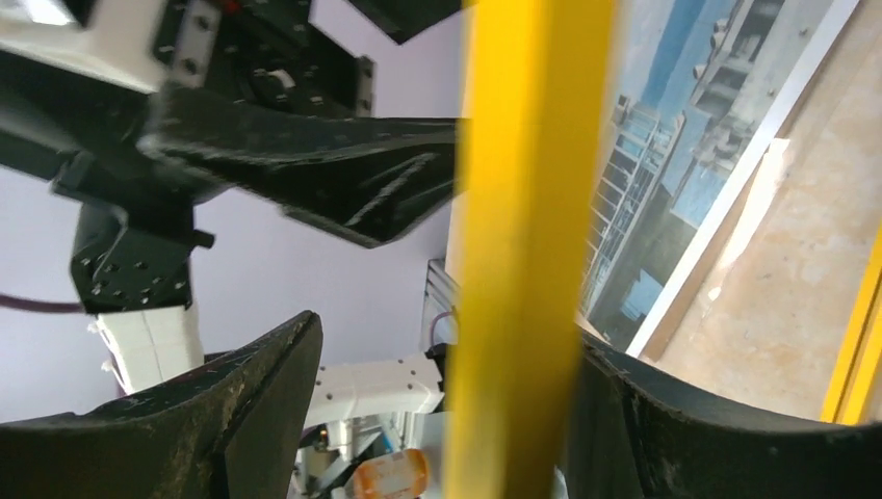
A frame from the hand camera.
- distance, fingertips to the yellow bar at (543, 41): 92 mm.
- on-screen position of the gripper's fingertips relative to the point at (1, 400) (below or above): Above.
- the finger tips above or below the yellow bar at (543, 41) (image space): Below.
